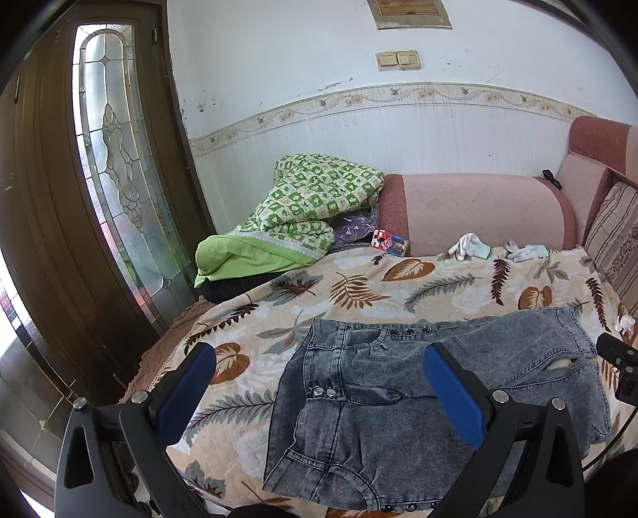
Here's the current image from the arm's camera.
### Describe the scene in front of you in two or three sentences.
A grey denim garment with buttons lies spread out on a bedspread printed with leaves, in front of your open gripper. Behind it are a folded green and white patterned cloth, a small colourful box, some small crumpled cloths and pinkish padded furniture. A dark door with decorative glass stands on the left, and the pale wall has a decorative border.

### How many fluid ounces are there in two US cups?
16 US fluid ounces

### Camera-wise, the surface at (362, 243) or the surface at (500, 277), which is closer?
The surface at (500, 277)

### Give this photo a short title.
Denim garment on a patterned bed

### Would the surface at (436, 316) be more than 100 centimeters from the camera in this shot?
No

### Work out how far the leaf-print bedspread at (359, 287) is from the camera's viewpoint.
63.2 centimeters

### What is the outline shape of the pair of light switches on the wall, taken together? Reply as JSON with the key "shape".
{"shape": "rectangle"}

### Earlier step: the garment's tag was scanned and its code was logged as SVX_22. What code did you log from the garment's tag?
The code logged from the tag was SVX_22.

